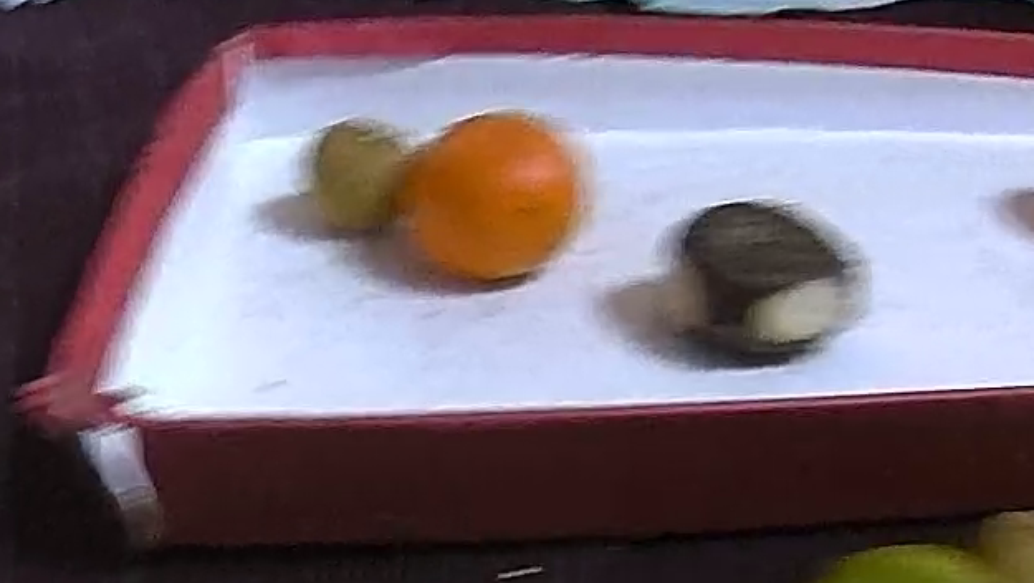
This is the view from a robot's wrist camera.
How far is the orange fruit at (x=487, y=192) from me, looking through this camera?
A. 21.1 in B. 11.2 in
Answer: B. 11.2 in
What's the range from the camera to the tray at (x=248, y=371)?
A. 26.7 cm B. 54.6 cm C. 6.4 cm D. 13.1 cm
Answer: A. 26.7 cm
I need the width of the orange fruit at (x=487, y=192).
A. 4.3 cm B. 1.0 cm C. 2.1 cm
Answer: A. 4.3 cm
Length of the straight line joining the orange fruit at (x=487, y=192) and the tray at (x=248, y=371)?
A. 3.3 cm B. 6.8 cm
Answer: B. 6.8 cm
